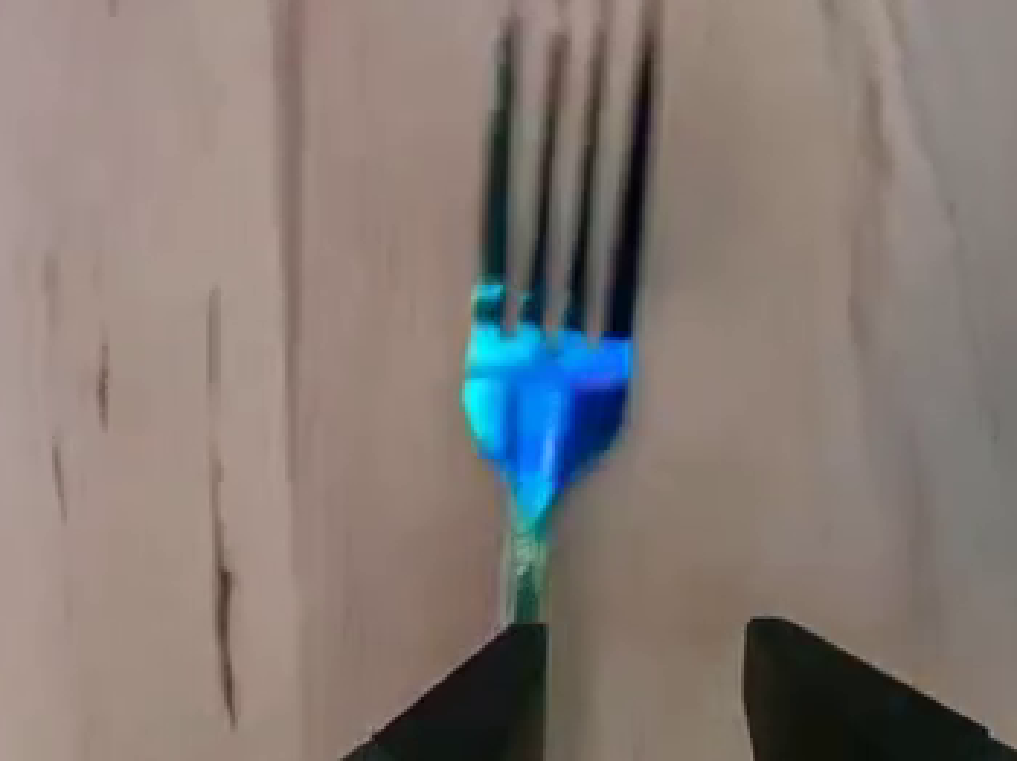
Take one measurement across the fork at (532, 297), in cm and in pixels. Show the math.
Physical size ≈ 2.4 cm
Edge pixels: (475, 292), (634, 308)
Size in pixels = sqrt((634 - 475)^2 + (308 - 292)^2) = 160 px
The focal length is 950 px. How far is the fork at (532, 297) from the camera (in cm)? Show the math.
Distance = focal length * physical size / size in pixels = 950 * 2.4 / 160 = 14.2 cm
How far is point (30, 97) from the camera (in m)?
0.145
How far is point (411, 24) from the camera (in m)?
0.145
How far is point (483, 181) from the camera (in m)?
0.144
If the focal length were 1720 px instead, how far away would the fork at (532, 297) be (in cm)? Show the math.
Distance = focal length * physical size / size in pixels = 1720 * 2.4 / 160 = 25.8 cm
